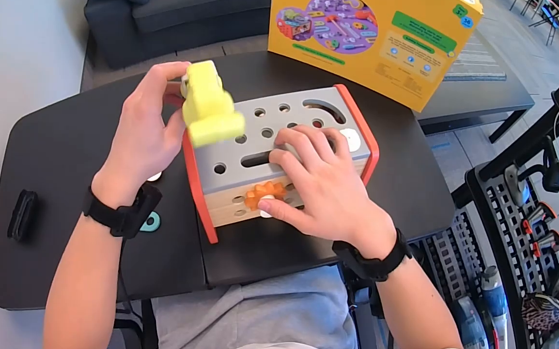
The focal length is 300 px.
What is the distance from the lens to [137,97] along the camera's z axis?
26.2 centimetres

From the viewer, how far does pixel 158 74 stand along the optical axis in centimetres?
25.6

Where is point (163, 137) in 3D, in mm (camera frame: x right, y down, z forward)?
(-114, -39, 280)

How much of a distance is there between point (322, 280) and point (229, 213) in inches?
9.27

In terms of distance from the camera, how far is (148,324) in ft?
1.77

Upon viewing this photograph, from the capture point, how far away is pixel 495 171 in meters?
0.80

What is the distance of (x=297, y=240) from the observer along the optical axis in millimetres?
505

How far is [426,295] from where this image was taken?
1.031 feet

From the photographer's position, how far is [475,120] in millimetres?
1325

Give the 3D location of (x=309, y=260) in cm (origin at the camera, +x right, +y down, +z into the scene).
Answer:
(5.5, 14.7, 50.0)

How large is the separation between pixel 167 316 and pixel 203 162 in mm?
320

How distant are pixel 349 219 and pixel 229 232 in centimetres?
21.5

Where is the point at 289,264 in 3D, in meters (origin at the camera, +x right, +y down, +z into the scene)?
(0.019, 0.154, 0.496)

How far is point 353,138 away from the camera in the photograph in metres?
0.38

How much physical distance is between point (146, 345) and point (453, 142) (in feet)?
5.68

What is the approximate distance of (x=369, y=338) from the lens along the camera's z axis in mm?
565

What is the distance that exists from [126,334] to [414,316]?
568mm
